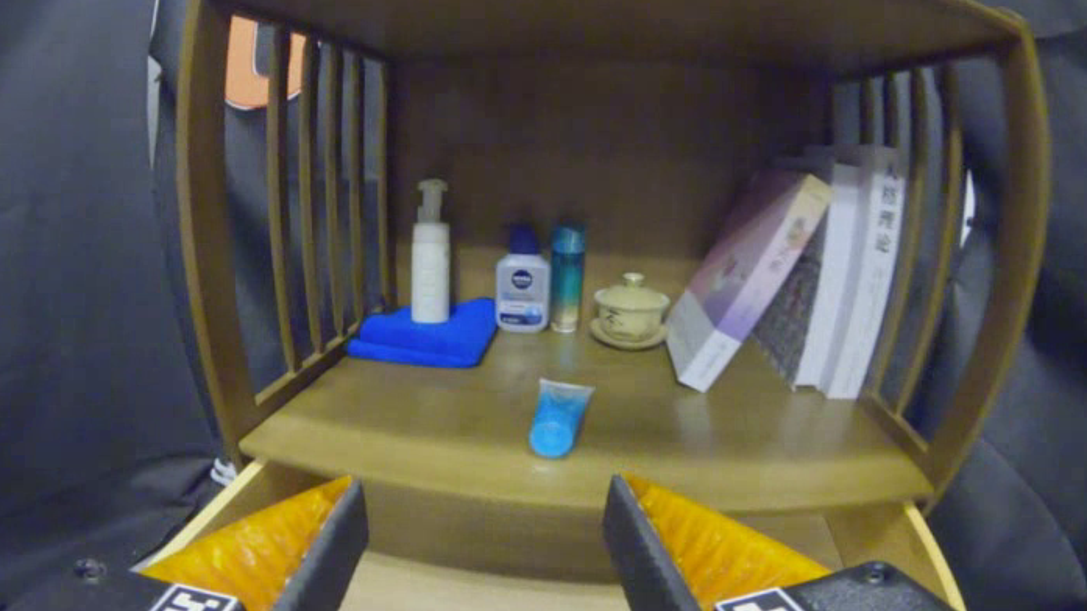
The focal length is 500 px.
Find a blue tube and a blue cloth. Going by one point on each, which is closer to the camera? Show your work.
Blue tube: pixel (565, 402), depth ≈ 36.7 cm
Blue cloth: pixel (398, 340), depth ≈ 50.2 cm
Comparison: 36.7 < 50.2
Answer: blue tube
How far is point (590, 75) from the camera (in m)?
0.519
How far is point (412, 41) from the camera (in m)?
0.460
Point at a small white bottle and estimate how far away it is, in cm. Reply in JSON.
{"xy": [432, 236], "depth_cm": 56.3}
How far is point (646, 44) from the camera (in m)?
0.435
